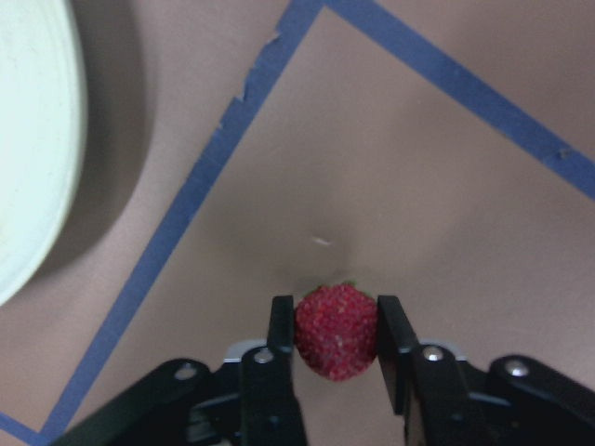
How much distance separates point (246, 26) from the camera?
5.73 inches

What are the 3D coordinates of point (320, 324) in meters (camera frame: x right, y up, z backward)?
(0.005, -0.033, -0.140)

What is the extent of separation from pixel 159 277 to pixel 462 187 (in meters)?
0.122

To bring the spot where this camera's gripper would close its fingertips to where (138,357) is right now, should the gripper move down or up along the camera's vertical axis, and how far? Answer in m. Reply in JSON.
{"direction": "down", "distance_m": 0.020}

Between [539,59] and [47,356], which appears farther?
[47,356]

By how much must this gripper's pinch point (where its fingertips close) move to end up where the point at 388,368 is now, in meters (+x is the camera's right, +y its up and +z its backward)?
(0.015, -0.008, 0.022)

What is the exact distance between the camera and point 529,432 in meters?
0.099

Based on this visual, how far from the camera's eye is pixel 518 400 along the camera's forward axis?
10.0 cm

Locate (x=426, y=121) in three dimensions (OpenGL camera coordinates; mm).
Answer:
(42, 34, -150)

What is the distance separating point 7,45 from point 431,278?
0.169 metres

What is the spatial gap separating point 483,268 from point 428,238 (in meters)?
0.024

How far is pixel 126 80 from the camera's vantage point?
15.3 cm

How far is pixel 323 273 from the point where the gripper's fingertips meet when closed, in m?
0.021

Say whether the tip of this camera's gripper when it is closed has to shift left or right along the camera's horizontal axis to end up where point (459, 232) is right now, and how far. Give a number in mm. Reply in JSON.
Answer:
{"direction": "right", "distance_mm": 45}

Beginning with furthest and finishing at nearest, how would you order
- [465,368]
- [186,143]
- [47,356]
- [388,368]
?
[47,356] > [186,143] > [388,368] > [465,368]

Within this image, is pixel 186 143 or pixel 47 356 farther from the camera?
pixel 47 356

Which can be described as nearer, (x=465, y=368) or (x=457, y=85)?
(x=465, y=368)

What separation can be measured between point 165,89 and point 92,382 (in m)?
0.134

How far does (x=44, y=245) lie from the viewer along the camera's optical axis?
0.486 feet

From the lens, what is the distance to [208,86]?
0.152 m

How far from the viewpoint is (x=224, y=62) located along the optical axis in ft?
0.490

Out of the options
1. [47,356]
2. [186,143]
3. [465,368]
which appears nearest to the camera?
[465,368]

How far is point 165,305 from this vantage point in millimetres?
179

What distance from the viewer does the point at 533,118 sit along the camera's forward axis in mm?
146

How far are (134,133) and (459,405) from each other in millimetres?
136

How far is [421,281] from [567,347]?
64 millimetres

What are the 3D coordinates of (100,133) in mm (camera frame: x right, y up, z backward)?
(-75, 32, -159)
